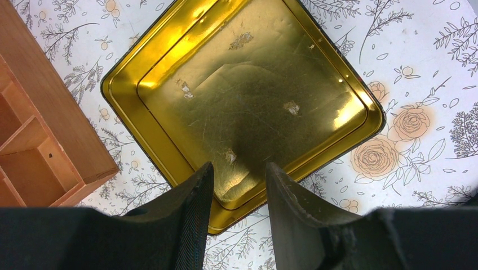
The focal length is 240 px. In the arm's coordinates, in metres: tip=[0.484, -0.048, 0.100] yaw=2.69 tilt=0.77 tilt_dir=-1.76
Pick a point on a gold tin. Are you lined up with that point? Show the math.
Gold tin: pixel (234, 91)
Going straight down, the gripper lands at: (263, 144)
Gap right in the picture ≈ -0.028 m
Gap up in the picture ≈ 0.051 m
Picture right, in the arm's axes = (cos(yaw), sin(yaw)) = (cos(2.69), sin(2.69)) = (-0.900, 0.436)
Picture up, in the arm's axes = (-sin(yaw), cos(yaw)) = (-0.436, -0.900)
Move = gap right × picture right + gap up × picture up = -0.028 × (-0.900, 0.436) + 0.051 × (-0.436, -0.900) = (0.003, -0.058) m
Goal = tip + move = (0.484, -0.048) + (0.003, -0.058) = (0.487, -0.106) m
Distance to move = √(0.003² + (-0.058)²) = 0.058 m
Lined up (within 0.02 m)? 0.058 ≥ 0.02, so no
